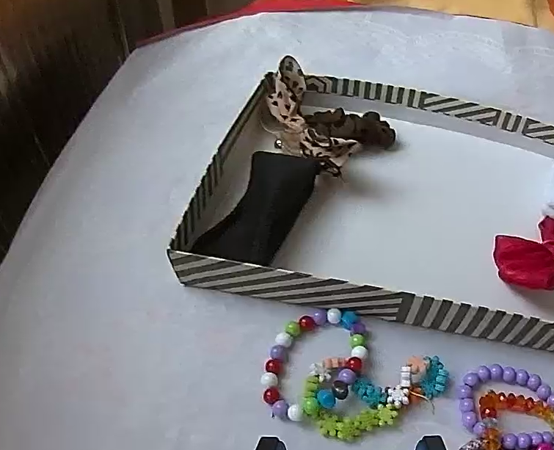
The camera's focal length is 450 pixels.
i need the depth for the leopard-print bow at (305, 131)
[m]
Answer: 0.370 metres.
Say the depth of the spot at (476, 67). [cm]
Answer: 42.8 centimetres.
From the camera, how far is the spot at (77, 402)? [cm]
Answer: 24.9 centimetres.
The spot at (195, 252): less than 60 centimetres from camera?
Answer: Yes.
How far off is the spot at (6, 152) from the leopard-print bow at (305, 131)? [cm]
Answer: 34.9 centimetres.
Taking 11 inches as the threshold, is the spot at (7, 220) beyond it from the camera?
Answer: Yes.
